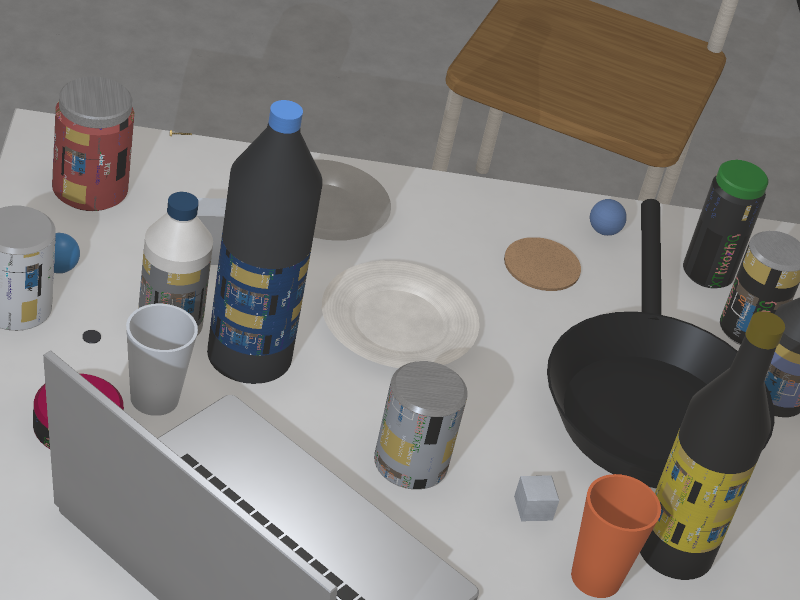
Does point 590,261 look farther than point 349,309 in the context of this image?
Yes

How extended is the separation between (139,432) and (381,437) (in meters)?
0.341

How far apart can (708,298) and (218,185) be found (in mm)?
574

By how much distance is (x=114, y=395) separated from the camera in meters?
1.711

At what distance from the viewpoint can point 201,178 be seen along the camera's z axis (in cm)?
203.8

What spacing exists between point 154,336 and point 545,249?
1.675ft

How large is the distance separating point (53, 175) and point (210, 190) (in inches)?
7.06

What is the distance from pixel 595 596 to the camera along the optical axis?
65.64 inches

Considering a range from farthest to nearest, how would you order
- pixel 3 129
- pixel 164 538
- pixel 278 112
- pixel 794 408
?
pixel 3 129
pixel 794 408
pixel 278 112
pixel 164 538

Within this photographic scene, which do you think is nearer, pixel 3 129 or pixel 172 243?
pixel 172 243

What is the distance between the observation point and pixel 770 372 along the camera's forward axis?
187.1 cm

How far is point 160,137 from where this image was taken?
2.083 m

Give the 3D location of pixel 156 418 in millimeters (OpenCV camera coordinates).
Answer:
(-239, 116, 1746)

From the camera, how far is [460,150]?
3777mm

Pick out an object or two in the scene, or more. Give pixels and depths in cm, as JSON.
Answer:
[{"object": "bottle", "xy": [265, 251], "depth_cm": 168.8}]

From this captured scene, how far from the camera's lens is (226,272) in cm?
172.8

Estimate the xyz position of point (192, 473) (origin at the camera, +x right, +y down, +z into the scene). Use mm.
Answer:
(-165, 138, 1415)

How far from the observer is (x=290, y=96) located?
150.43 inches
